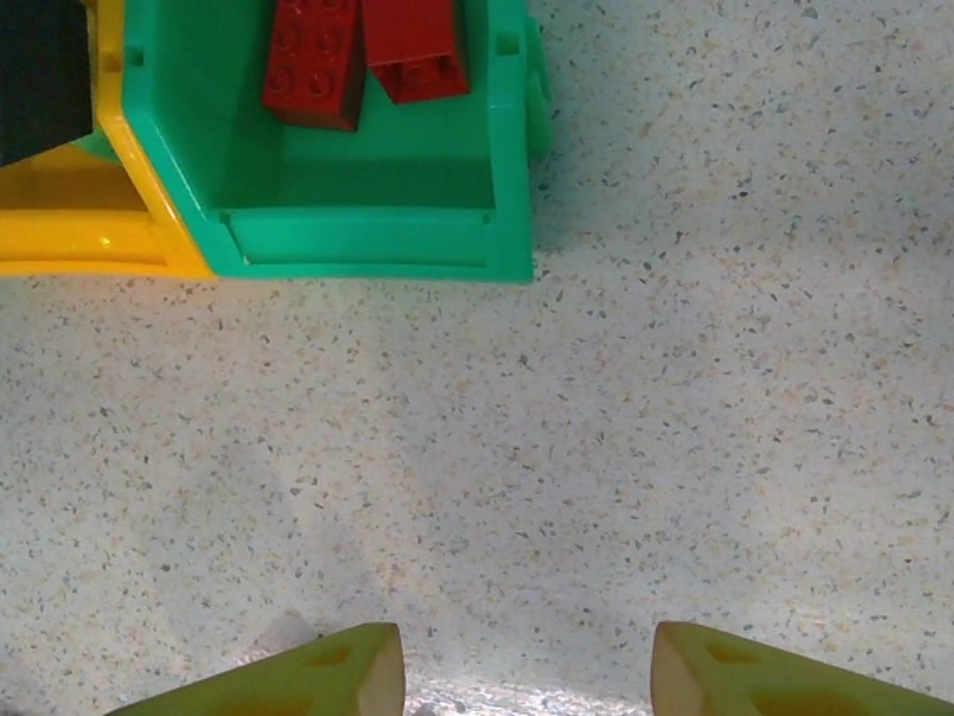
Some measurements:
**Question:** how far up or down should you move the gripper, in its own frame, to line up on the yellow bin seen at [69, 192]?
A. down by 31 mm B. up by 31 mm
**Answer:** B. up by 31 mm

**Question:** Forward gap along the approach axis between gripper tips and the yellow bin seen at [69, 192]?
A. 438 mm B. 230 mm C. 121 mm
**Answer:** B. 230 mm

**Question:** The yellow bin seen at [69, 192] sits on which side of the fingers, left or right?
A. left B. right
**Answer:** A. left

